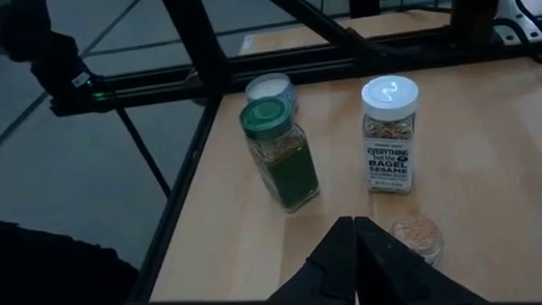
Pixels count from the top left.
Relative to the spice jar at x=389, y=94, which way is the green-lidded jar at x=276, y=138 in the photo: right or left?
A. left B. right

A

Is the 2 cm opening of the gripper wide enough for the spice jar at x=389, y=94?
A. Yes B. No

B

